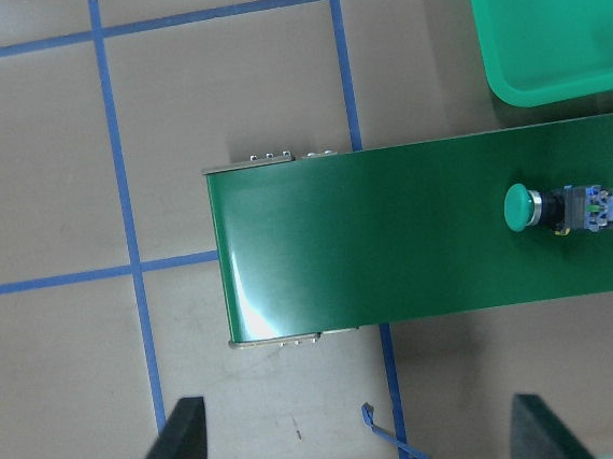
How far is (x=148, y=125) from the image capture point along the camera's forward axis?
1.665 ft

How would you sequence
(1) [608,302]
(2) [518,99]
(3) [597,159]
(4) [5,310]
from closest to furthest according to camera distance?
(3) [597,159] → (2) [518,99] → (1) [608,302] → (4) [5,310]

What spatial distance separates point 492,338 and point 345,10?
35.7 cm

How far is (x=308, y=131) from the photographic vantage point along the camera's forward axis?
49.6cm

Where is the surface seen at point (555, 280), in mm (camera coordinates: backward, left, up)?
(-415, -211, -43)

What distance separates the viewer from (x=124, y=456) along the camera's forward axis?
1.722ft

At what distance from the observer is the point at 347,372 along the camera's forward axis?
0.504 meters

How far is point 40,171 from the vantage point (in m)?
0.518

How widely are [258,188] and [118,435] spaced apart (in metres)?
0.307

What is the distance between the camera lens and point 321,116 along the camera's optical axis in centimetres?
49.5

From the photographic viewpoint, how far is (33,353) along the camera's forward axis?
20.75 inches

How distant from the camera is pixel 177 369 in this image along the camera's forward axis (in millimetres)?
516

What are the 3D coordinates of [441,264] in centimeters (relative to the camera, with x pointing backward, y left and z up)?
(-42.1, -11.5, -3.0)

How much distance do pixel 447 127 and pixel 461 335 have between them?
208 millimetres

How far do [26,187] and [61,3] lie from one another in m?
0.191

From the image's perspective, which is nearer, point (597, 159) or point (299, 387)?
point (597, 159)

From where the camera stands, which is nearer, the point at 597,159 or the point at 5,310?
the point at 597,159

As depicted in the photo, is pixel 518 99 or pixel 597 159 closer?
pixel 597 159

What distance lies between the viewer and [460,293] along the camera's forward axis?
421mm

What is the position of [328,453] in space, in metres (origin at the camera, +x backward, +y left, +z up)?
(-0.510, -0.023, -0.228)

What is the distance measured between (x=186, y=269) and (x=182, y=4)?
267 millimetres

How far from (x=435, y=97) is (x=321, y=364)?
291 millimetres

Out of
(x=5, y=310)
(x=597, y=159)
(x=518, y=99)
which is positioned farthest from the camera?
(x=5, y=310)
